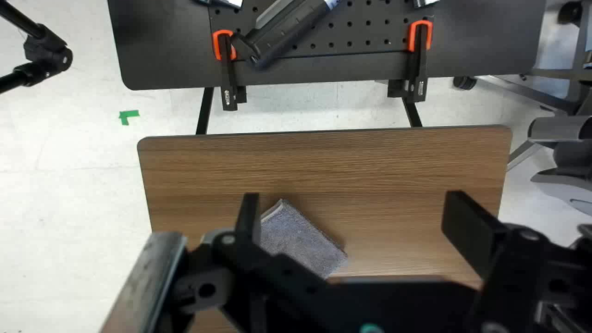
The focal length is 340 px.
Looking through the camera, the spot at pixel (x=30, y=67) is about 42.9 centimetres away.
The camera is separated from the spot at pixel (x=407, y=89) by 50.6 centimetres.
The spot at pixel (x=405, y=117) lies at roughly 125.8 centimetres from the camera.
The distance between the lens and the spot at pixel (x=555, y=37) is 113.7 centimetres.
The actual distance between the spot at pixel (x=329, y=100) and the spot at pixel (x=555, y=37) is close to 77.9 centimetres.
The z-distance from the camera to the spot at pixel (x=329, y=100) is 124.1 centimetres.
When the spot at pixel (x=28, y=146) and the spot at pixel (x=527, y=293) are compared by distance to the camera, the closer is the spot at pixel (x=527, y=293).
